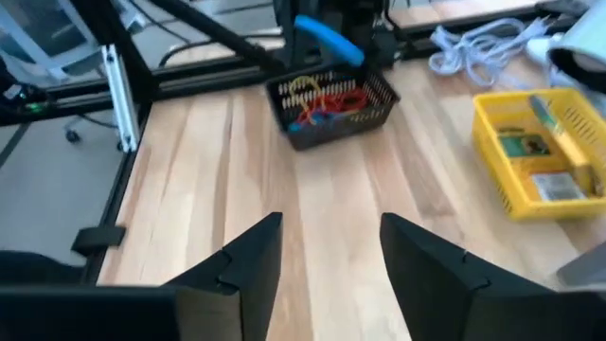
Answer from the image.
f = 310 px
Depth estimate for the spot at pixel (61, 152), please. Measure in millimetres. Tell me briefly.
Answer: The distance between the lens and the spot at pixel (61, 152) is 1789 mm.
Depth estimate for the yellow basket at (530, 157), please. Measure in millimetres. Tell me briefly.
Answer: The distance between the lens and the yellow basket at (530, 157) is 338 mm.
Depth estimate for the spot at pixel (211, 52), please. Measure in millimetres. Tell me briefly.
Answer: The distance between the lens and the spot at pixel (211, 52) is 586 mm.
Depth estimate for the spot at pixel (434, 88), please. Measure in millimetres. Tell me briefly.
Answer: The distance between the lens and the spot at pixel (434, 88) is 461 mm.
Depth estimate for the spot at pixel (395, 137), please. Measure in millimetres. Tell me briefly.
Answer: The distance between the lens and the spot at pixel (395, 137) is 412 mm.
Depth estimate for the spot at pixel (35, 188), please. Measure in millimetres. Tell me briefly.
Answer: The distance between the lens and the spot at pixel (35, 188) is 1629 mm.
Depth to the spot at pixel (448, 92), please. Measure in millimetres. Tell me briefly.
Answer: The camera is separated from the spot at pixel (448, 92) by 453 mm.
